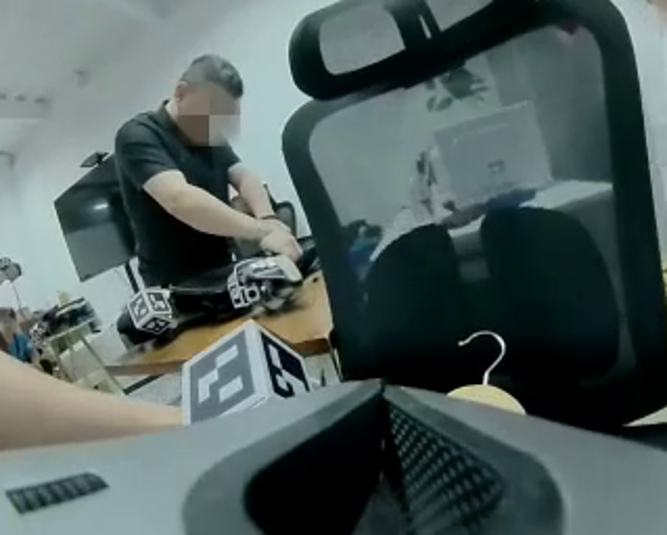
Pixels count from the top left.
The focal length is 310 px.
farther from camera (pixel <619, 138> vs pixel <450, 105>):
Pixel <450, 105>.
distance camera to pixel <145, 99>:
204 cm.
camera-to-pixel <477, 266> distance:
35 cm.
